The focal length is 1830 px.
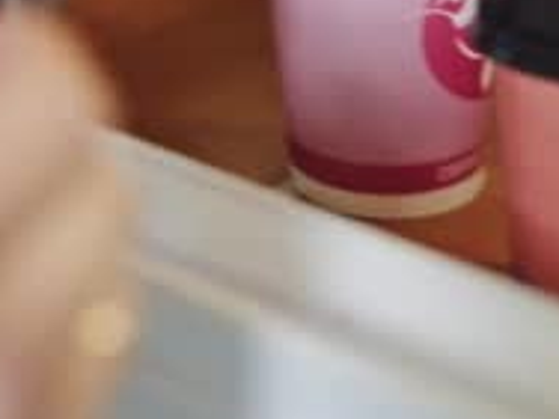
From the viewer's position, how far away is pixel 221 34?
75cm

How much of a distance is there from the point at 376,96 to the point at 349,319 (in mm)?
140

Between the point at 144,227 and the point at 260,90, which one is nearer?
the point at 144,227

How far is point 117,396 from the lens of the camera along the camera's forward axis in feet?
1.61

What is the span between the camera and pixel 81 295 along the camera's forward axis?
1.20 feet

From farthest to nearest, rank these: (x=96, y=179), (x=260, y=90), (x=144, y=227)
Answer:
(x=260, y=90)
(x=144, y=227)
(x=96, y=179)

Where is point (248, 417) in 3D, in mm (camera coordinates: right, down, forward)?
(-8, 52, 460)

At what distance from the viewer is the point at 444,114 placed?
58cm

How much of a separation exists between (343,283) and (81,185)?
0.34ft

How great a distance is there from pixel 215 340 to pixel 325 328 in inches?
1.1

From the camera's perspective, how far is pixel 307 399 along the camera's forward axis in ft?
1.45

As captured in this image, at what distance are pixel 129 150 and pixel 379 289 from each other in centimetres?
10

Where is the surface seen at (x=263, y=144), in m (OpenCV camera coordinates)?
(-0.01, -0.02, 0.66)

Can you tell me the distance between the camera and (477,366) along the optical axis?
428mm

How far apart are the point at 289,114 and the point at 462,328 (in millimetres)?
186

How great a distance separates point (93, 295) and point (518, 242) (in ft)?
0.62

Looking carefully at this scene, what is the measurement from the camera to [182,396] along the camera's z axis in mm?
474

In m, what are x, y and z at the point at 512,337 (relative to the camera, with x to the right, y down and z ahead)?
(0.05, 0.03, 0.43)

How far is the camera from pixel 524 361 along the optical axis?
1.39 ft

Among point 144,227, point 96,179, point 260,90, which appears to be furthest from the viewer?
point 260,90

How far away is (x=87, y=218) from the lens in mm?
367
